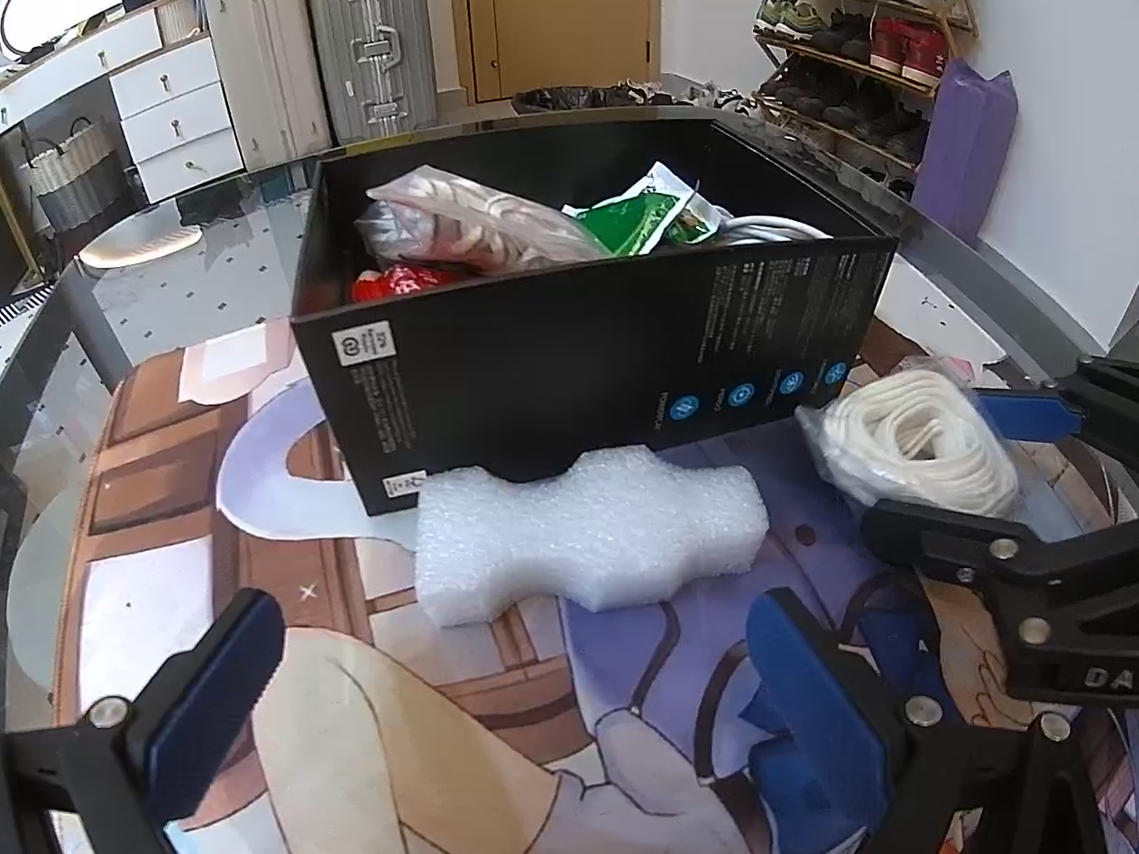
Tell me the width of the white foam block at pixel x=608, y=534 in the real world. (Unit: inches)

around 1.6 inches

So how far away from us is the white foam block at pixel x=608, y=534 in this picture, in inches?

around 5.2 inches

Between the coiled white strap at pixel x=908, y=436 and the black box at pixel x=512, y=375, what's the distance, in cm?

around 13.1 centimeters

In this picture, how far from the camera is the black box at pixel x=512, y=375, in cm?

around 13.8 centimeters

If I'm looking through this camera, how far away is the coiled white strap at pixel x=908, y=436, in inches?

around 5.9 inches

